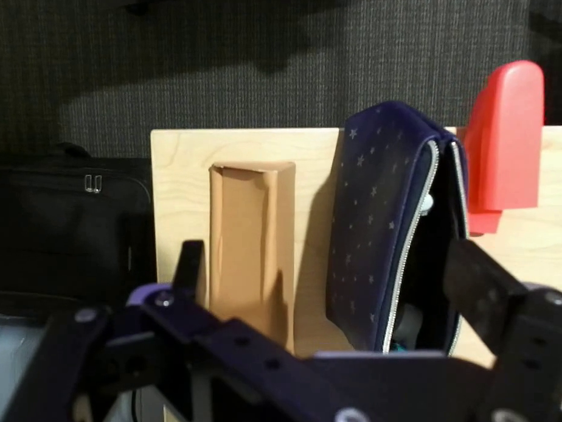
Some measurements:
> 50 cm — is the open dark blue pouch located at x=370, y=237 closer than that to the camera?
yes
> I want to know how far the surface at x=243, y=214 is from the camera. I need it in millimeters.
approximately 311 mm
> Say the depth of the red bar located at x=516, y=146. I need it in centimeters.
approximately 33.4 cm
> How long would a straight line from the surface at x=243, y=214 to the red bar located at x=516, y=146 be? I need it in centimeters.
approximately 20.0 cm
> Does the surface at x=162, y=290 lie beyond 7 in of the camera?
no
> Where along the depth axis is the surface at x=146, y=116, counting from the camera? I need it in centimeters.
approximately 107.7 cm
